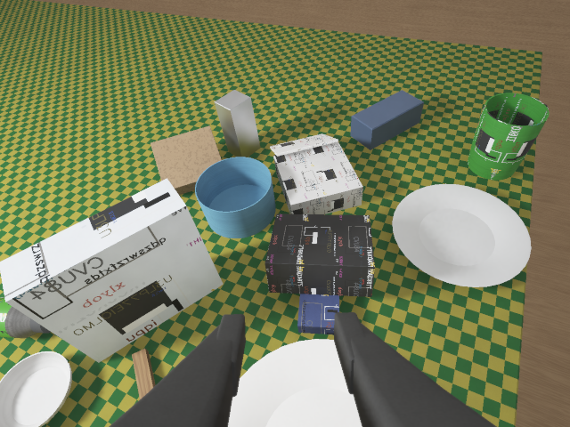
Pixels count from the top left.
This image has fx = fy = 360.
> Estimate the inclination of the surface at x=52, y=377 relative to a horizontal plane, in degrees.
0
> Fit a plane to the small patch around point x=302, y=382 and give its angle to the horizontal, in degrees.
21
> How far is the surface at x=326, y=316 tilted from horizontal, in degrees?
0
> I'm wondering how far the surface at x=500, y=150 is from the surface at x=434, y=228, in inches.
5
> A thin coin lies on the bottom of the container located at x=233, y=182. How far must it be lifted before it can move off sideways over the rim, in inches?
2
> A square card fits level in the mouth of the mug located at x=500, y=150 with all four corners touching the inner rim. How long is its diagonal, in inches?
3
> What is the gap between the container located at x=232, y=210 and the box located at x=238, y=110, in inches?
2
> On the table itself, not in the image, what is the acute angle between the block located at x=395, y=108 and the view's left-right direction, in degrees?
34
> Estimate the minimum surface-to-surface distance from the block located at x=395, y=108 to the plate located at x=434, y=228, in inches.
5
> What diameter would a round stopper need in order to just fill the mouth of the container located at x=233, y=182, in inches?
4
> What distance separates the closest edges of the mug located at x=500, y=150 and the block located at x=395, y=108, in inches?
4
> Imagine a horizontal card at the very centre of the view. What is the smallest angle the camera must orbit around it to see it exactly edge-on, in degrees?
50
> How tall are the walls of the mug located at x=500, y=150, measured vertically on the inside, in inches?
4
